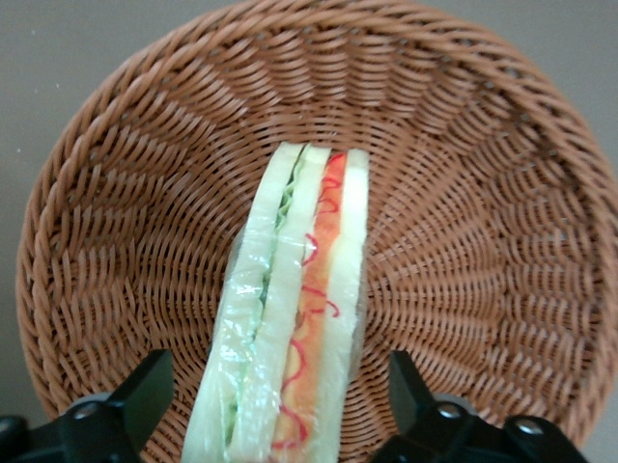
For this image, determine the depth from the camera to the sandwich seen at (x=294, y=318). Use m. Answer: approx. 0.135 m
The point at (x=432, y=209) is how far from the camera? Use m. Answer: approx. 0.213 m
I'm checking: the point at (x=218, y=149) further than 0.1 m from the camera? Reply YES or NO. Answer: YES
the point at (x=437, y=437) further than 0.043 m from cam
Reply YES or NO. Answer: YES
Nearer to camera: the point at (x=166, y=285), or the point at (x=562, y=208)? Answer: the point at (x=562, y=208)
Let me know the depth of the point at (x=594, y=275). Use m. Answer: approx. 0.180 m
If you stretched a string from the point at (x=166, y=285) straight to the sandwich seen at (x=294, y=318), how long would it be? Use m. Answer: approx. 0.113 m
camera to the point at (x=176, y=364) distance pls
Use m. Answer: approx. 0.225 m
